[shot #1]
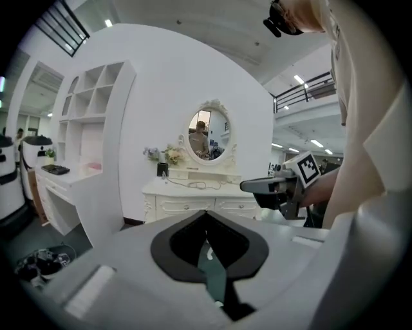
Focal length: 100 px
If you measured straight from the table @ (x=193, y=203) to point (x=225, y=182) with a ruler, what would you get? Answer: roughly 52.6 cm
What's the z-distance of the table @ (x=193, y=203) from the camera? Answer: roughly 67.1 cm
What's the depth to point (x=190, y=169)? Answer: roughly 106.9 cm
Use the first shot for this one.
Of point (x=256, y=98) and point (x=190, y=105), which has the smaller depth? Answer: point (x=190, y=105)
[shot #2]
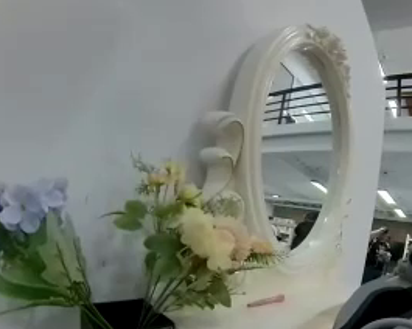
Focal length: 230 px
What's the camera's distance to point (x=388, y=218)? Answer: roughly 448.8 cm
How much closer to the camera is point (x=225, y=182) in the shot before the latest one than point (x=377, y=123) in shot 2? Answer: 21.8 cm
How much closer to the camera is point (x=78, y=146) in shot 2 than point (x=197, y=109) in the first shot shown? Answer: 69.3 cm
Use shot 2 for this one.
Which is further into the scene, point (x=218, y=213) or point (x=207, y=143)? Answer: point (x=207, y=143)
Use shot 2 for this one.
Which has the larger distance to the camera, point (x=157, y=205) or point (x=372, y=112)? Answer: point (x=372, y=112)
